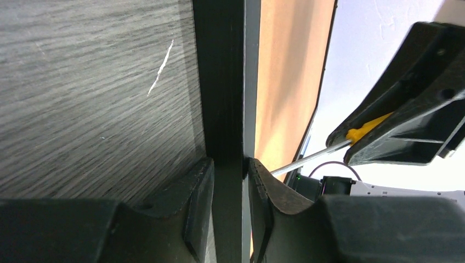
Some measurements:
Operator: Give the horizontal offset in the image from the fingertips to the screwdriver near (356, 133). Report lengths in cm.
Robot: 10.3 cm to the right
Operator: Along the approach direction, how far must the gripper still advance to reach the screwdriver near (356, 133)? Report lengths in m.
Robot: 0.040 m
